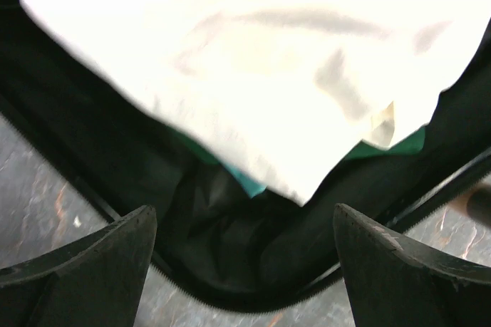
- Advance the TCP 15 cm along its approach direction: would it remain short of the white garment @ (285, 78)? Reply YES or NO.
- NO.
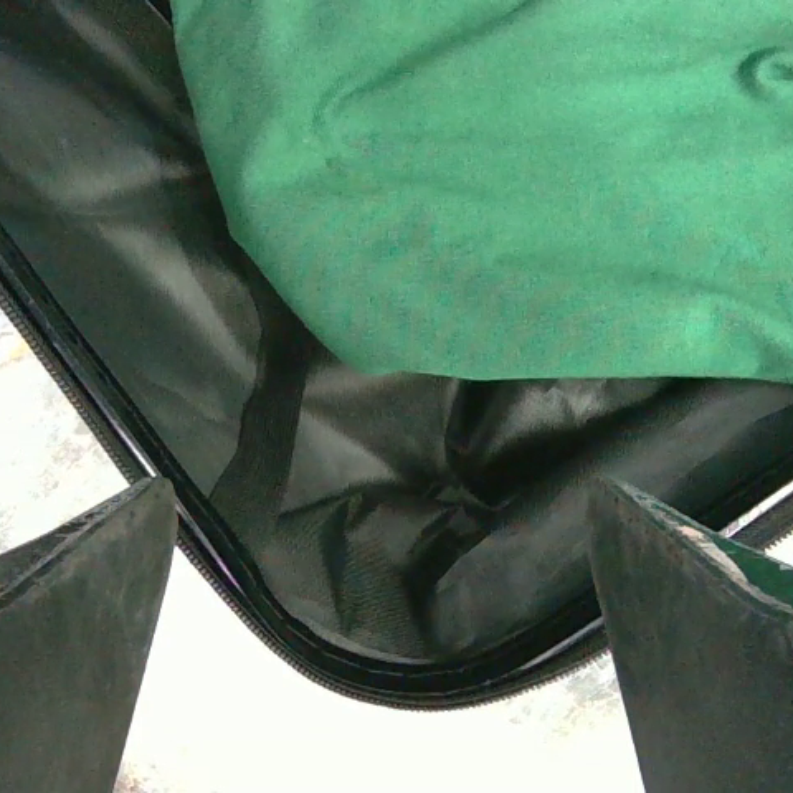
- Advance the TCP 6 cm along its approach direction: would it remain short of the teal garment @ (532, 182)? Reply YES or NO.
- YES.
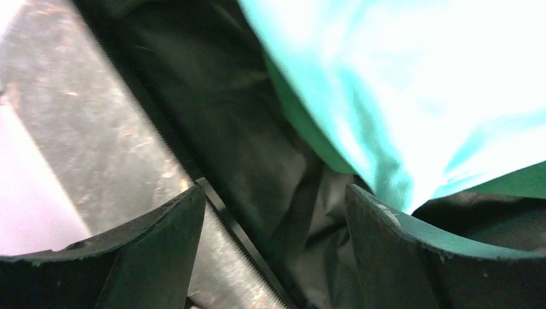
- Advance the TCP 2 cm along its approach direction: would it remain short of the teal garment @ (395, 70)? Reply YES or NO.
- YES.
